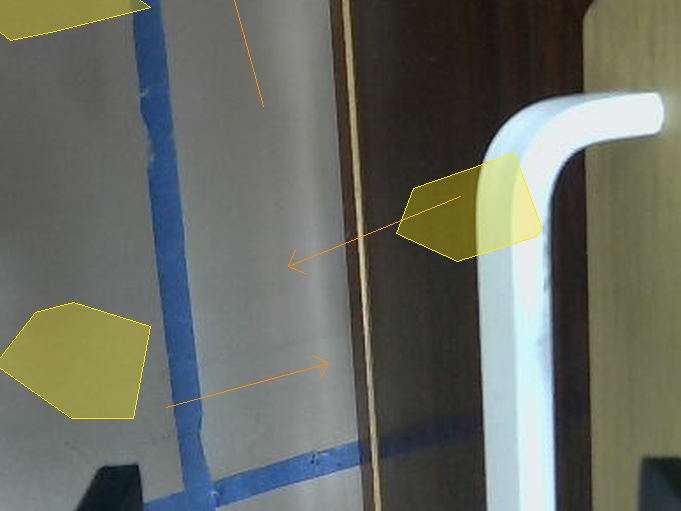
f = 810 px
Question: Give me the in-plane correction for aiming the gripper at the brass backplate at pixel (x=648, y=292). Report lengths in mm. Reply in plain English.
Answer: 49 millimetres to the right and 38 millimetres up.

